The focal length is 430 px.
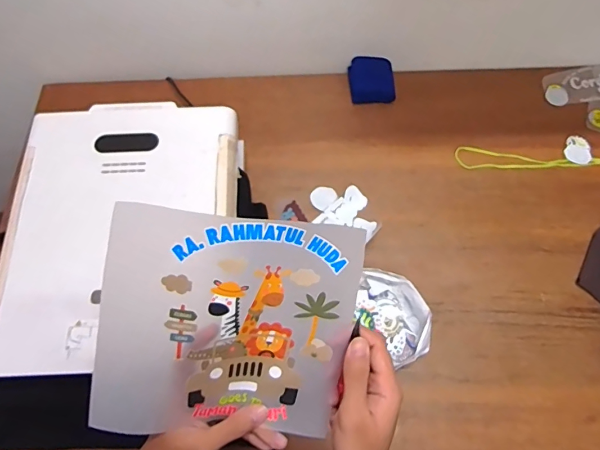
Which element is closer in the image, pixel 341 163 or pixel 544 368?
pixel 544 368

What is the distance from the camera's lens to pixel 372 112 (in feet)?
3.558

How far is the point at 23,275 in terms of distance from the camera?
72.3 centimetres

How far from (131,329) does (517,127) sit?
102.7cm

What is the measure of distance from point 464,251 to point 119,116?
770 mm

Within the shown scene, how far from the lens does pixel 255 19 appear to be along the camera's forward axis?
1.041m

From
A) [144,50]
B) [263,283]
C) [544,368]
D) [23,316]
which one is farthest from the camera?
[144,50]

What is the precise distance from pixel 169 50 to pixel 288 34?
0.305 meters

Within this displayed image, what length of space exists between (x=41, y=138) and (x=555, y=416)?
3.645 feet

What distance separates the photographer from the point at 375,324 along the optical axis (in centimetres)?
84.3

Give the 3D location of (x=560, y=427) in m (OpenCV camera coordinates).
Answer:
(0.482, 0.375, 0.799)

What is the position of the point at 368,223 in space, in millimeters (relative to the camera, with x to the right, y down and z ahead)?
(151, -3, 944)

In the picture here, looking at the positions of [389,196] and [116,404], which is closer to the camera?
[116,404]

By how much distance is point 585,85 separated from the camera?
112.1 cm

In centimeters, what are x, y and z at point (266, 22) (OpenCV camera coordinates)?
(-8.1, -49.1, 104.8)

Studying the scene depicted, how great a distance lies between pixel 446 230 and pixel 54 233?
2.565ft

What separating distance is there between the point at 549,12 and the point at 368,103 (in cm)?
45.6

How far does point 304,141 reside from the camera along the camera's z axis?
1.050 meters

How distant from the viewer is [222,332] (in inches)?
13.52

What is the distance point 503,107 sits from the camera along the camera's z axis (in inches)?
42.68

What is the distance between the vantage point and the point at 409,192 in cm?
98.9

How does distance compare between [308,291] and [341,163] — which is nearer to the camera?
[308,291]

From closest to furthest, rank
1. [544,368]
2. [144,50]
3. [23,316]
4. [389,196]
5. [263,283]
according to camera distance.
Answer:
[263,283]
[23,316]
[544,368]
[389,196]
[144,50]
